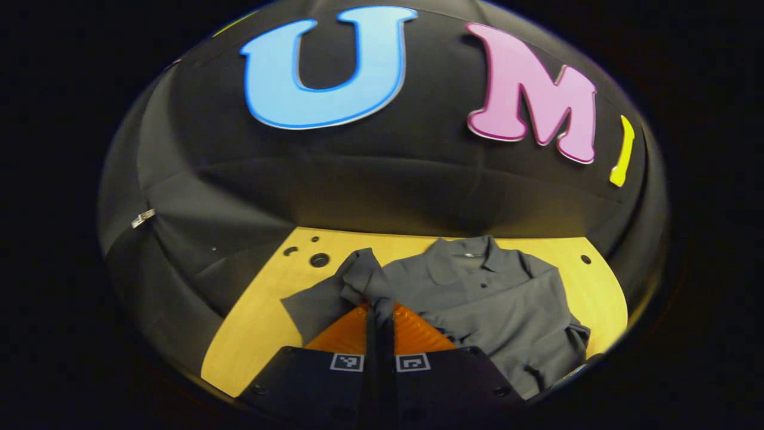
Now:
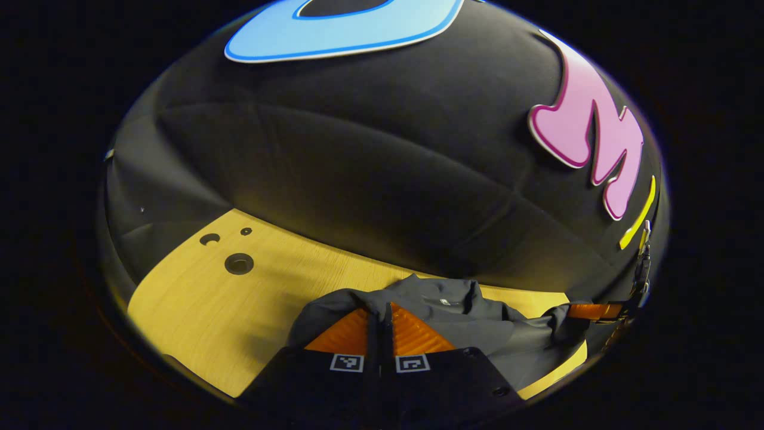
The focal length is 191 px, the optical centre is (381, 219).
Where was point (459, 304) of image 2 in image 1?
[481, 256]
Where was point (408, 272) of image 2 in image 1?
[436, 238]
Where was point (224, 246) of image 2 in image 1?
[303, 253]
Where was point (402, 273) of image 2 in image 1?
[432, 240]
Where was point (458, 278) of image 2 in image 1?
[476, 236]
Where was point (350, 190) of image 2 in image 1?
[382, 193]
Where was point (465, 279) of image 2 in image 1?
[482, 235]
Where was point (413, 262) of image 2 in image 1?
[437, 230]
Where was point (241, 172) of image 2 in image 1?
[304, 199]
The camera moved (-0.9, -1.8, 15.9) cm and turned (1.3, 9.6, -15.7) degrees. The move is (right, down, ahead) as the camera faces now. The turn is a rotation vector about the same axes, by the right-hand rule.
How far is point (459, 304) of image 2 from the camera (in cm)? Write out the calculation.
In image 1: (481, 256)
Lens distortion: too large to triangulate
Estimated depth ≈ 31.6 cm
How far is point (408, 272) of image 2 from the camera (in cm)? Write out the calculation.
In image 1: (436, 238)
Lens distortion: too large to triangulate
Estimated depth ≈ 36.5 cm
